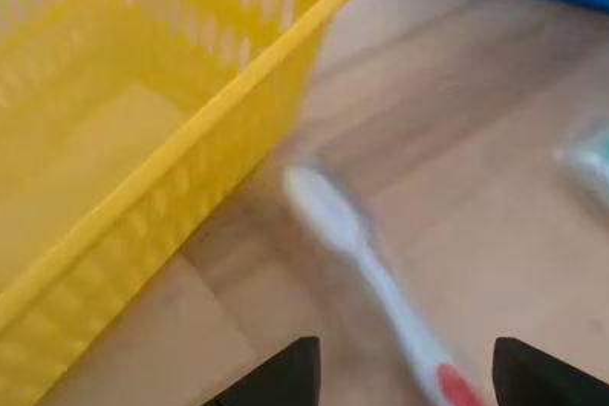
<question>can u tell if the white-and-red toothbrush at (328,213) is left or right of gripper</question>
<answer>left</answer>
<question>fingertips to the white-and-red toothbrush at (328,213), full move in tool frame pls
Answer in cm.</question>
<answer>left 2.2 cm, then up 2.0 cm, then forward 6.0 cm</answer>
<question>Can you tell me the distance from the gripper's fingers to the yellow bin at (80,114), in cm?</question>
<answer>13.3 cm</answer>
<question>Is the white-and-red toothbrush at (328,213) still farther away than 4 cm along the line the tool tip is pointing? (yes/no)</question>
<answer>yes</answer>
